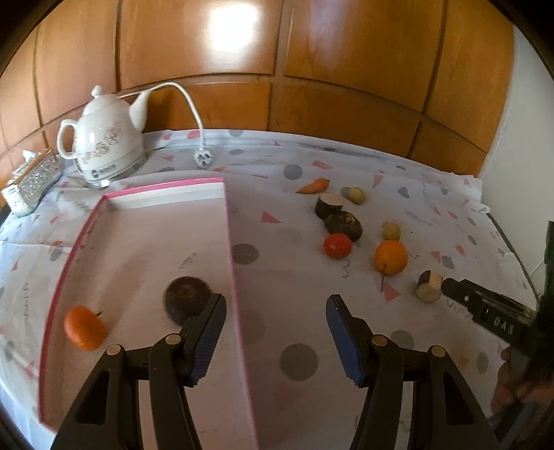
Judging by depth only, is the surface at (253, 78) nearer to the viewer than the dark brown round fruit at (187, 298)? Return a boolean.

False

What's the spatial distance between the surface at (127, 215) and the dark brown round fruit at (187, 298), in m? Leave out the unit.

0.175

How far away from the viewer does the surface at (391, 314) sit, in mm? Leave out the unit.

181

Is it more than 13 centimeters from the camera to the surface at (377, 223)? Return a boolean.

True

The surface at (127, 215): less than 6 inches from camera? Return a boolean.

False

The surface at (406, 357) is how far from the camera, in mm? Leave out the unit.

61

